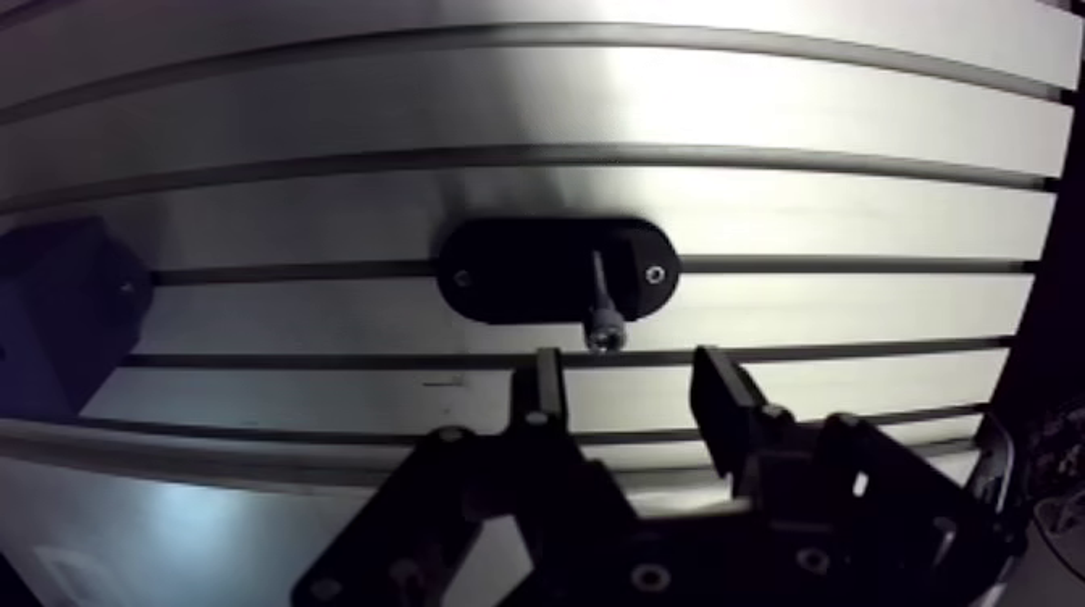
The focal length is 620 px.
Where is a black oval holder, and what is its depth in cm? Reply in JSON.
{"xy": [557, 270], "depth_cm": 25.7}
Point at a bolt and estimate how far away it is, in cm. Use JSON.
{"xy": [601, 307], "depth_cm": 23.2}
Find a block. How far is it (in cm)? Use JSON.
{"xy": [58, 315], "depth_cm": 22.5}
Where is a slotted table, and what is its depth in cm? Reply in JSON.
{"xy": [806, 194], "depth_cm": 25.1}
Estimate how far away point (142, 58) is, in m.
0.222
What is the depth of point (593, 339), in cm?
22.5
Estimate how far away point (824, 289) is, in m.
0.274
